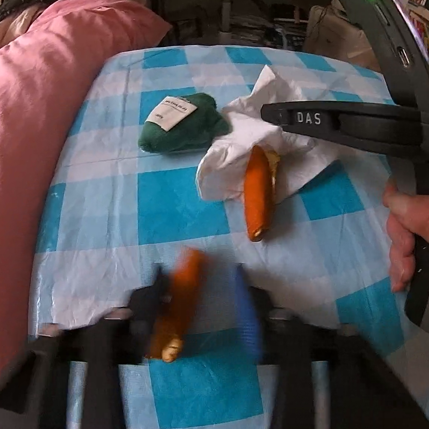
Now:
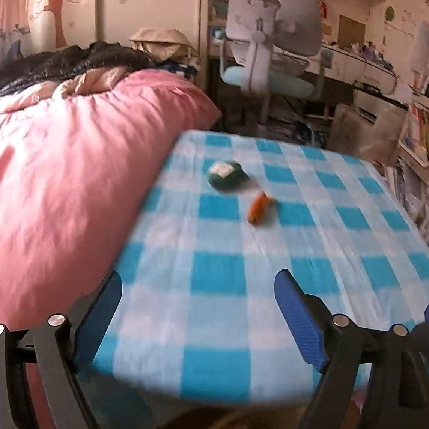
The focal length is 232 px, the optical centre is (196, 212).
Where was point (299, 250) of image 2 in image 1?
[347, 276]
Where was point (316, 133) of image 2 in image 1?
[288, 37]
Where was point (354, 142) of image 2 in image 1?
[337, 46]
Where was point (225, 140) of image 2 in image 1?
[177, 56]
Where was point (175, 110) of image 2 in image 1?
[96, 31]
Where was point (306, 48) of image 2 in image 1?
out of view
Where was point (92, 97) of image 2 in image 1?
out of view
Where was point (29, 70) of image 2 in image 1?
out of view
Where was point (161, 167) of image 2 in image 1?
[68, 132]
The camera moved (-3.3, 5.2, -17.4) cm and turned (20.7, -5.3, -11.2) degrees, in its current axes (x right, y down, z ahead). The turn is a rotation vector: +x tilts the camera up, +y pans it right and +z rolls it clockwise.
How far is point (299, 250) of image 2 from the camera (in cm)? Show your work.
Same point in image 1: (347, 276)
Lens distortion: too large to triangulate
Estimated depth ≈ 26.2 cm
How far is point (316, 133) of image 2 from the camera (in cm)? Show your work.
Same point in image 1: (288, 37)
Lens distortion: too large to triangulate
Estimated depth ≈ 139.8 cm
